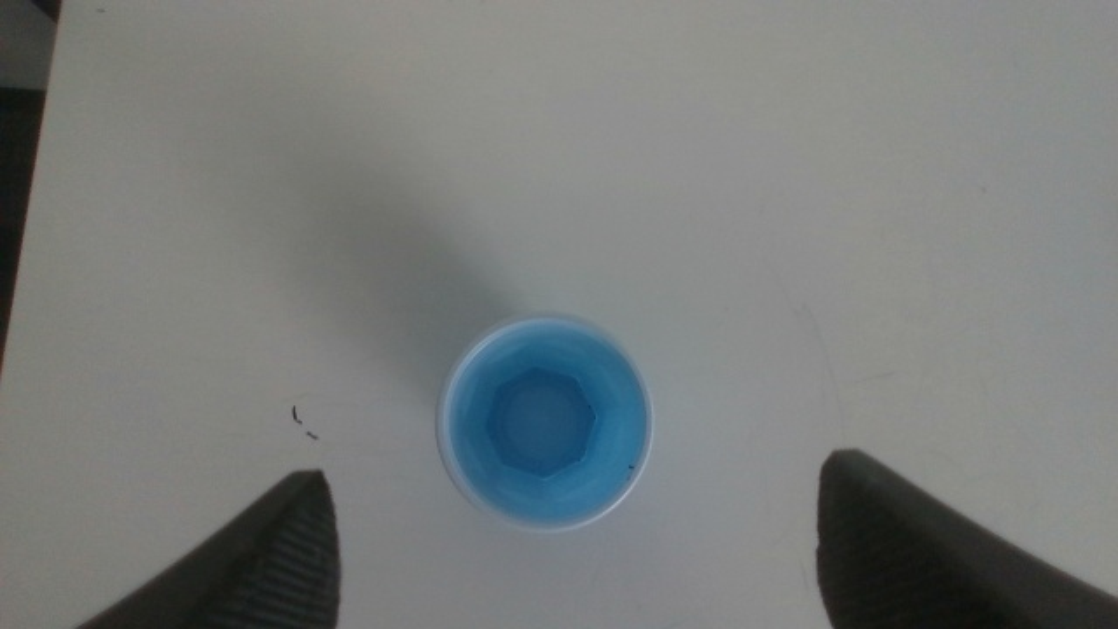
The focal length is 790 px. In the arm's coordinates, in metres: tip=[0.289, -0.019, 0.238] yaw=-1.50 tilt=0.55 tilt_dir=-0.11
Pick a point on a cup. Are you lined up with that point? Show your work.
Cup: at (544, 421)
Going straight down, the gripper lands at: (522, 481)
Offset right in the picture ≈ 0.011 m
Offset up in the picture ≈ 0.024 m
Picture right, in the arm's axes = (cos(yaw), sin(yaw)) = (cos(-1.50), sin(-1.50)) = (0.071, -0.997)
Picture up, in the arm's axes = (-sin(yaw), cos(yaw)) = (0.997, 0.071)
Move = offset right × picture right + offset up × picture up = 0.011 × (0.071, -0.997) + 0.024 × (0.997, 0.071) = (0.025, -0.009) m
Target = tip + move = (0.289, -0.019) + (0.025, -0.009) = (0.314, -0.028) m
Length of the move = √(0.025² + (-0.009)²) = 0.027 m
Lined up (within 0.02 m)? 0.027 ≥ 0.02, so no
